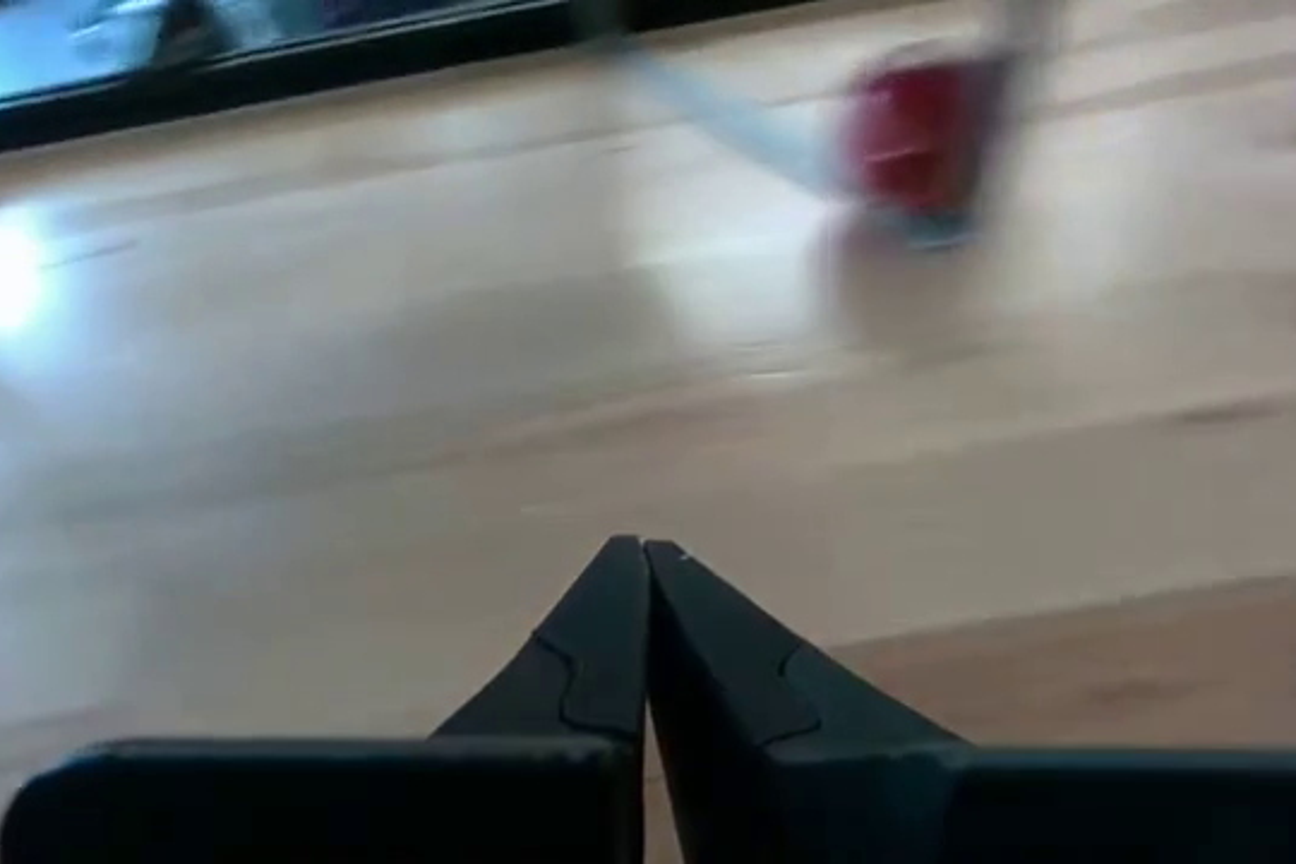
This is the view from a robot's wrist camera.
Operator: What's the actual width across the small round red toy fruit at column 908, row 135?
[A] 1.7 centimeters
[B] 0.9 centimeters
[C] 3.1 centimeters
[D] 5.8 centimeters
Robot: [C] 3.1 centimeters
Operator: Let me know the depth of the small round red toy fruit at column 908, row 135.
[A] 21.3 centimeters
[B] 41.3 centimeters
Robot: [A] 21.3 centimeters
